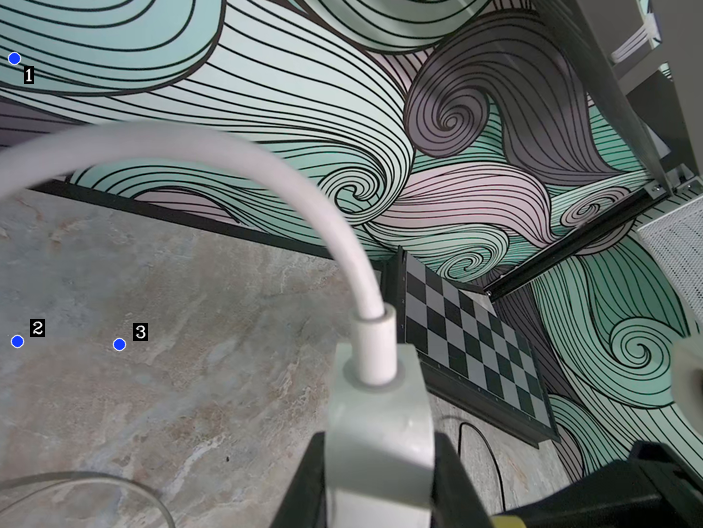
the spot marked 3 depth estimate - 27.1cm.
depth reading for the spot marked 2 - 24.0cm.
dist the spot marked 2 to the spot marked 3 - 5.6cm.
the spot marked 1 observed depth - 26.2cm.
